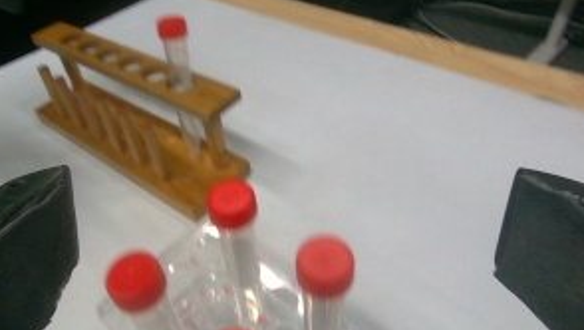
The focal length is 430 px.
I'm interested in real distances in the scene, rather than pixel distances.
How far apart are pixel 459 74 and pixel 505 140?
10.5 centimetres

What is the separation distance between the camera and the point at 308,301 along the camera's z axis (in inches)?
6.56

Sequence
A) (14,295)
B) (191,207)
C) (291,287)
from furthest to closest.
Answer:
(191,207) → (291,287) → (14,295)

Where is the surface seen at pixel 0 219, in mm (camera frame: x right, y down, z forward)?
(-45, 9, 62)

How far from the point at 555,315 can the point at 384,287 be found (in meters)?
0.218

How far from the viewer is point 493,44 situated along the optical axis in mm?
1727

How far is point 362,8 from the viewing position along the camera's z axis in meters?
1.678

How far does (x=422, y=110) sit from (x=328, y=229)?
0.171m

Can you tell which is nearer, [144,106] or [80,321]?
[80,321]

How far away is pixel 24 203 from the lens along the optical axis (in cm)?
6.7

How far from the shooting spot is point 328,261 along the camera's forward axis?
156 mm

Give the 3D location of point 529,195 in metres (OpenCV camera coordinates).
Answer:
(0.043, 0.006, 0.084)

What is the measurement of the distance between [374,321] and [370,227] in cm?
7.3

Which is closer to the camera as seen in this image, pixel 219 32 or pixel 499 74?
pixel 499 74

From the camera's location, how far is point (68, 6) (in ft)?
3.822

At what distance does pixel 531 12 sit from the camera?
1.881 meters

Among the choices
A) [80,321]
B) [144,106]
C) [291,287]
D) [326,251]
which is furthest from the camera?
[144,106]

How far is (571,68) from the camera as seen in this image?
157.8cm

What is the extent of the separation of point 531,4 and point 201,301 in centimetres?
214.9

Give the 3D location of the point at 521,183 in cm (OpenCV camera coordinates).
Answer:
(4.2, 0.3, 8.5)

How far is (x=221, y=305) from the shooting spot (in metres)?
0.206

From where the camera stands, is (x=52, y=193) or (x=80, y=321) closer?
(x=52, y=193)
